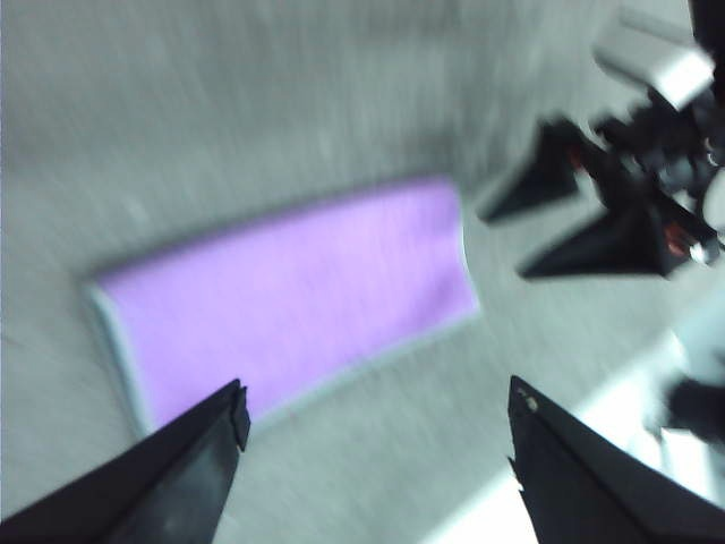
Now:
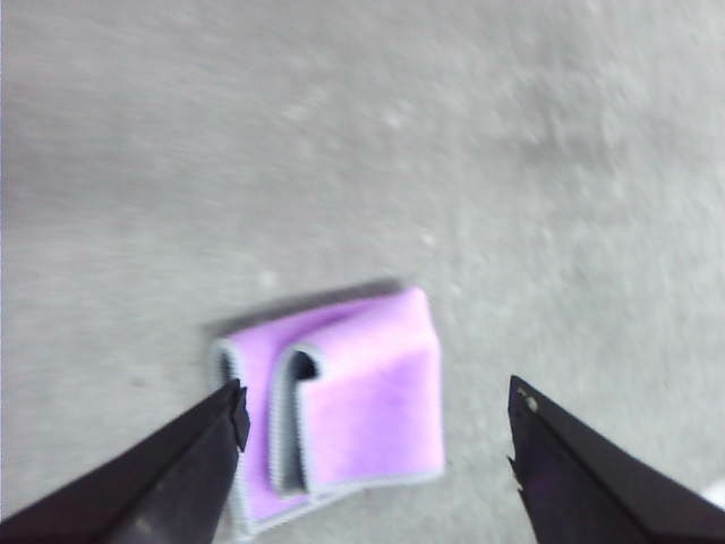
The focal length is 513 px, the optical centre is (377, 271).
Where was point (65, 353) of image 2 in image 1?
out of view
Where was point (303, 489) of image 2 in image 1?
hidden
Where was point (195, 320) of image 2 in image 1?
[60, 264]
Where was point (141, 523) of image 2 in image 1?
on the gripper
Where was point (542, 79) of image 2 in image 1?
out of view
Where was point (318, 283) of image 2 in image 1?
[198, 209]
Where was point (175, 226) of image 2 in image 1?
[14, 165]
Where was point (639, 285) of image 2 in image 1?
hidden
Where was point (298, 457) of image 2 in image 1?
hidden
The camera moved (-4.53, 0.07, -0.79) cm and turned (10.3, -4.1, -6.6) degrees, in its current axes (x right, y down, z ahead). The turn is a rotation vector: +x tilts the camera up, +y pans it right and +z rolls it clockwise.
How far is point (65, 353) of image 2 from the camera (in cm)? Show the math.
In image 1: out of view, so can't triangulate
Depth by eye ≈ 25.1 cm
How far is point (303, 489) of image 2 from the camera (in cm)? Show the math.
In image 1: hidden, so can't triangulate
Depth by eye ≈ 28.8 cm
